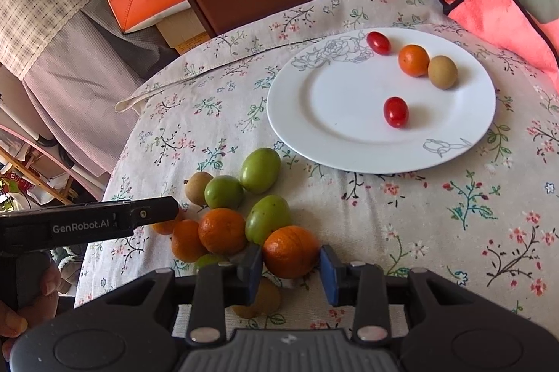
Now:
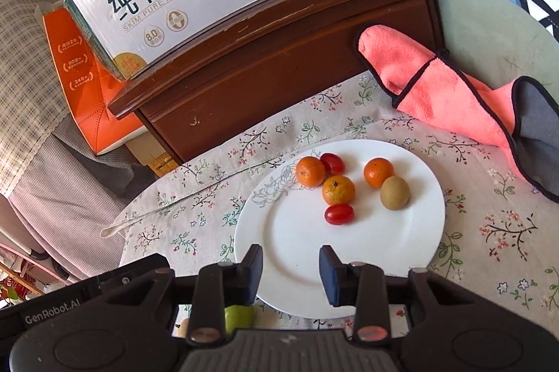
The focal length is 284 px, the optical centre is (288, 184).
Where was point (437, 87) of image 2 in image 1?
[490, 4]
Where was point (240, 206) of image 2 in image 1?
[276, 73]
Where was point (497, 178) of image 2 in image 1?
[543, 95]
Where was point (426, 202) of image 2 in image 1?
[476, 88]
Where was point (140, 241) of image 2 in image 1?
[157, 109]
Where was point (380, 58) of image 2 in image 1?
out of view
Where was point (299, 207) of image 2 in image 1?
[341, 75]
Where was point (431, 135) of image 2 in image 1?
[479, 44]
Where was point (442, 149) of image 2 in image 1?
[491, 57]
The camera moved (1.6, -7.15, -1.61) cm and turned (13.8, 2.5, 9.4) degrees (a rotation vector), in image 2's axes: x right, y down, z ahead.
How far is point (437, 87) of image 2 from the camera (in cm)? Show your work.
Same point in image 1: (490, 4)
Lens distortion: too large to triangulate
Estimated depth ≈ 29.1 cm
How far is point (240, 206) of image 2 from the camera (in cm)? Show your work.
Same point in image 1: (276, 73)
Lens distortion: too large to triangulate
Estimated depth ≈ 33.7 cm
